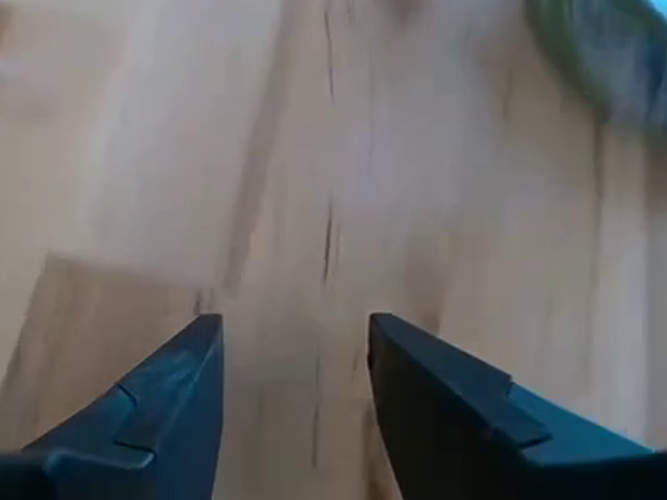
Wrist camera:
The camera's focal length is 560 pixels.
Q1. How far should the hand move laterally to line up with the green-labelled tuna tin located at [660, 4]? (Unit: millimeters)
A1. Best guess: 72 mm to the right.

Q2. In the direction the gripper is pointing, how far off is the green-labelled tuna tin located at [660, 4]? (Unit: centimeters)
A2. Approximately 2.8 cm.

